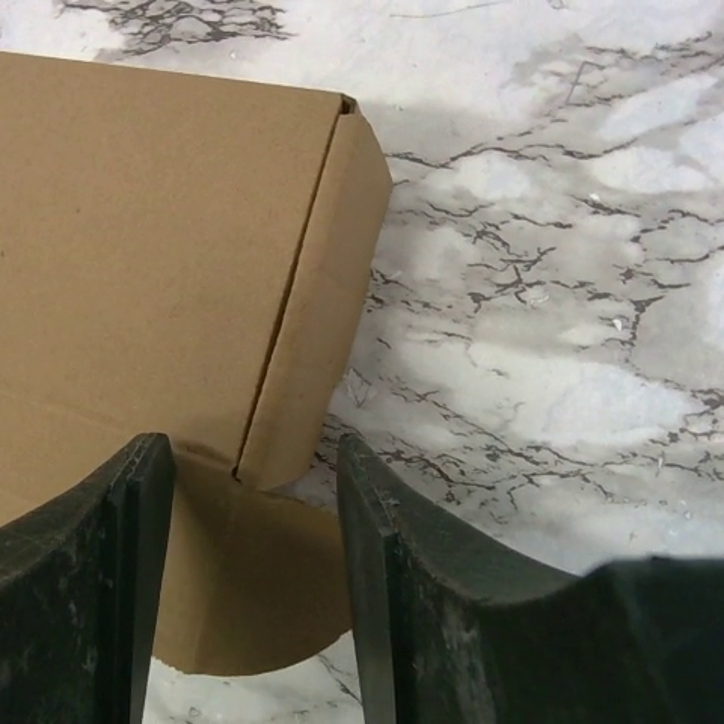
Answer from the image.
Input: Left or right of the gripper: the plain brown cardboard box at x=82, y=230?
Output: Left.
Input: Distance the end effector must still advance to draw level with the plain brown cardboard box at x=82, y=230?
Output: 0.054 meters.
